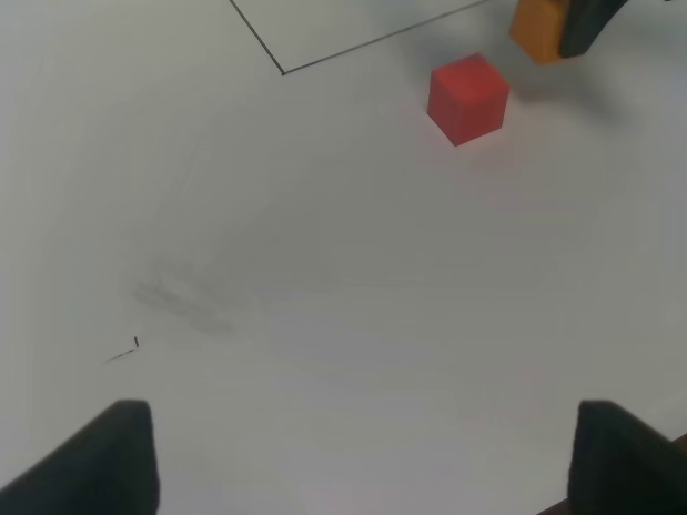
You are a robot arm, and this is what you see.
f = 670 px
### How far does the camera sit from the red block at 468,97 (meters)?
0.447 m

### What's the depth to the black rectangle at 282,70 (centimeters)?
52.5 cm

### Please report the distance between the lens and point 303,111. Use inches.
19.5 in

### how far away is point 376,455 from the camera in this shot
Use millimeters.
345 mm

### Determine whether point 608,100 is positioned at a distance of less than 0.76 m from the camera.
yes

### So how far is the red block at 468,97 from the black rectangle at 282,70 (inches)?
6.2 in

